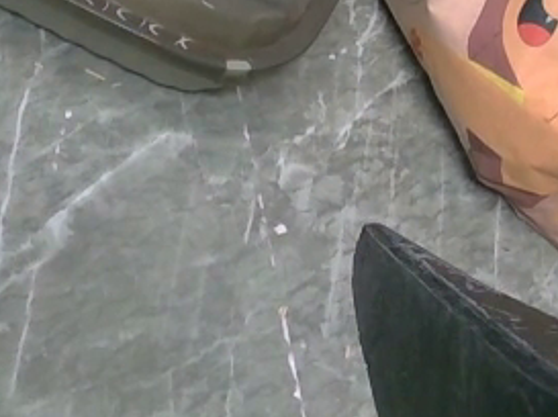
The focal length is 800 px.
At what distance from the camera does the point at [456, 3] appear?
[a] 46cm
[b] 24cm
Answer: [a] 46cm
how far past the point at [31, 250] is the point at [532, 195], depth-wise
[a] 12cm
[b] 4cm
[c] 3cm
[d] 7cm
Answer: [a] 12cm
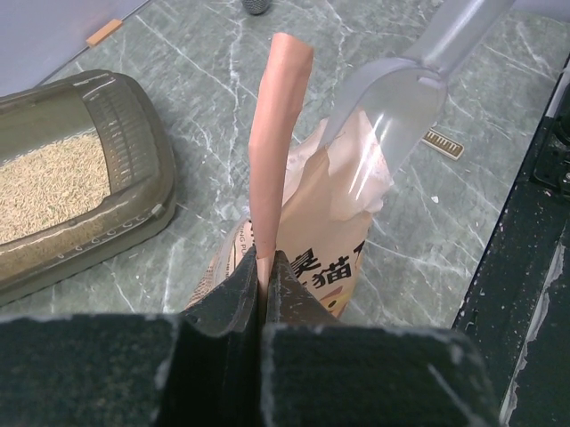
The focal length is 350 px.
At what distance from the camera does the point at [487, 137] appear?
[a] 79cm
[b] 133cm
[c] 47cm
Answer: [c] 47cm
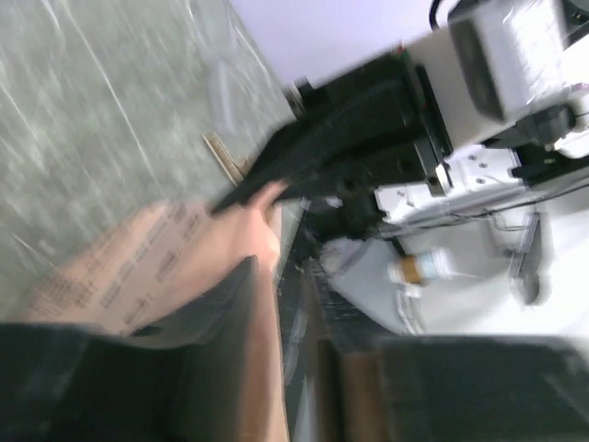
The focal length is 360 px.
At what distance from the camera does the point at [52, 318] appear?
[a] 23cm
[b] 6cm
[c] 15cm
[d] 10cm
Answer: [a] 23cm
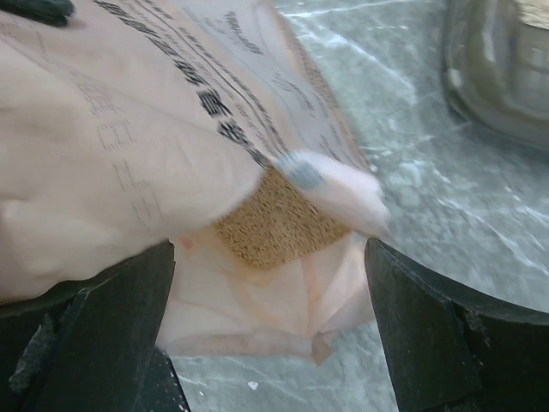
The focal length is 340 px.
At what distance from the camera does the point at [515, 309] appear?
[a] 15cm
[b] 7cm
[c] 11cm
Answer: [b] 7cm
